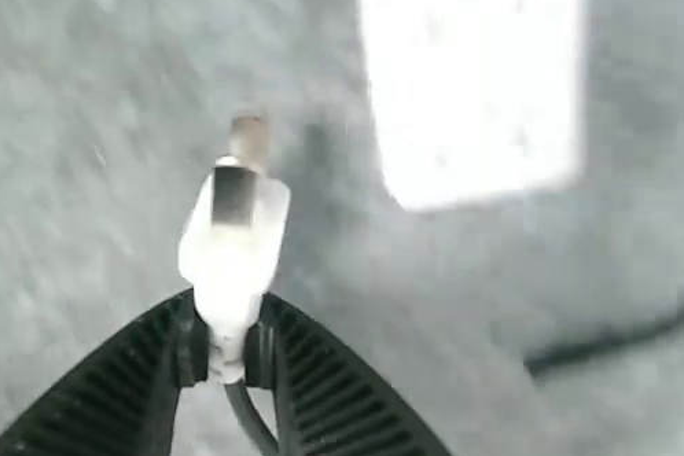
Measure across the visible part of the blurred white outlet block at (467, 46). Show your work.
True span ≈ 3.9 cm
Edge pixels: (363, 46), (584, 46)
Apparent span = 584 − 363 = 221 px
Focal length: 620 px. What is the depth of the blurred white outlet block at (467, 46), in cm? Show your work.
Distance from the camera = focal length × true span / apparent span = 620 × 3.9 / 221 = 10.9 cm
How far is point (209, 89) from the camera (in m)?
0.12
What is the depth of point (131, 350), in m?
0.10
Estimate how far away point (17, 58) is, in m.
0.11
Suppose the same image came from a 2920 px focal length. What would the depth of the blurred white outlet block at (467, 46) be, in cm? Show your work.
Distance from the camera = focal length × true span / apparent span = 2920 × 3.9 / 221 = 51.5 cm
